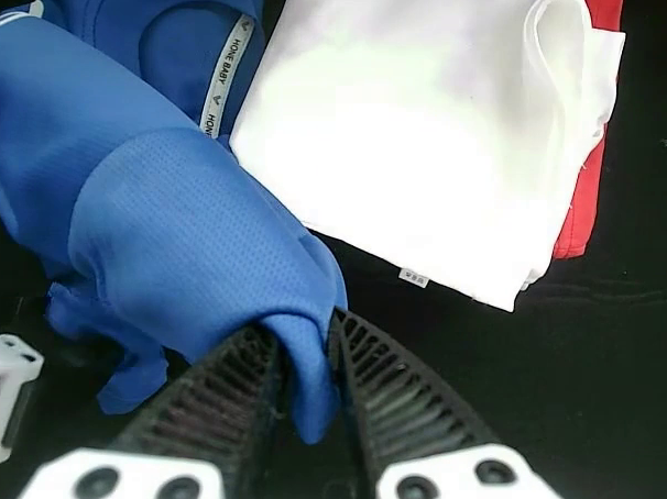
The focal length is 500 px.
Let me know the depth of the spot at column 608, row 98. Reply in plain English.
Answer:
The spot at column 608, row 98 sits 9.0 inches from the camera.
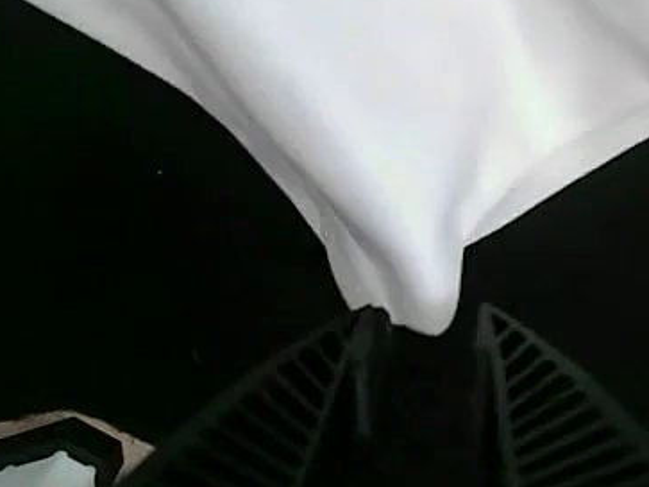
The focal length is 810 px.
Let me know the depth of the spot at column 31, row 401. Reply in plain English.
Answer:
The spot at column 31, row 401 sits 8.4 inches from the camera.
